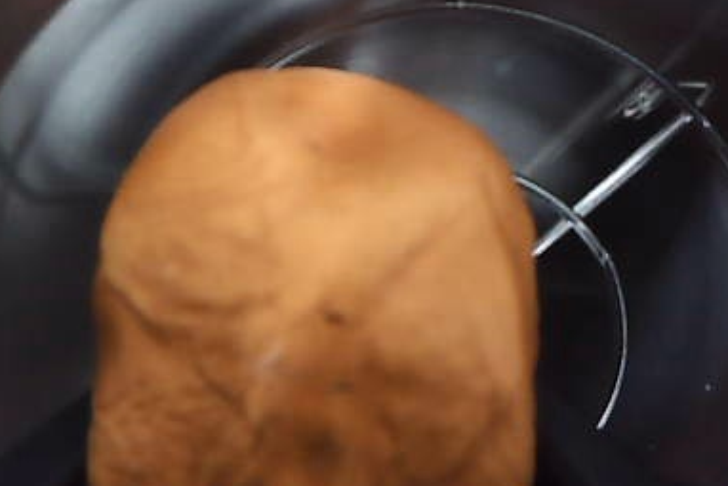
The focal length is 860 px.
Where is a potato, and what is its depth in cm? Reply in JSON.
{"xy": [313, 359], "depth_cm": 7.9}
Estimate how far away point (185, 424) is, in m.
0.079
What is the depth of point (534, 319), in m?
0.091
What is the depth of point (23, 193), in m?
0.141
